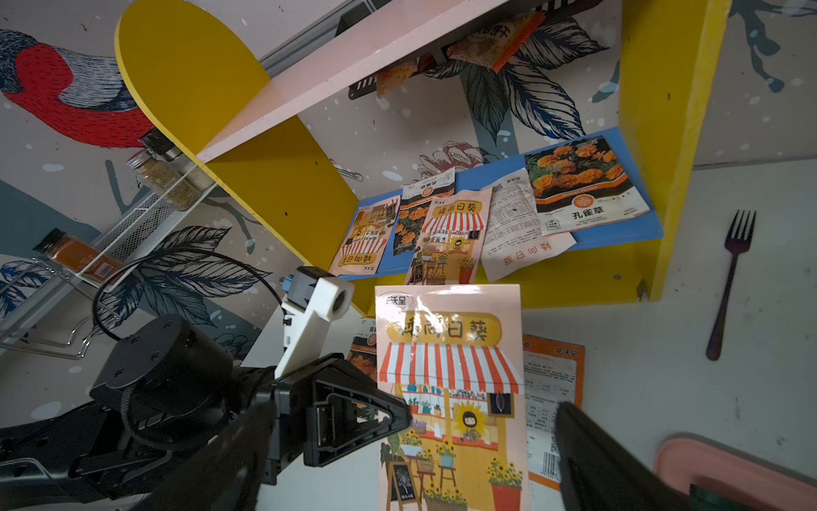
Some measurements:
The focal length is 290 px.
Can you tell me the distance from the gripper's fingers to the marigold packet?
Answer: 0.397 m.
